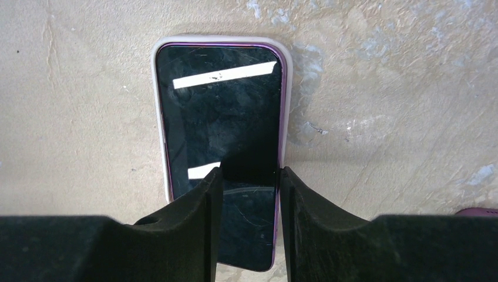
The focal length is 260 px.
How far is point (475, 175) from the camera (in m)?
0.147
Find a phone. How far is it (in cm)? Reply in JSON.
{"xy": [222, 76], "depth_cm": 13.4}
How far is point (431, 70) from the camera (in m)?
0.127
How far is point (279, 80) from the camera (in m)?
0.130
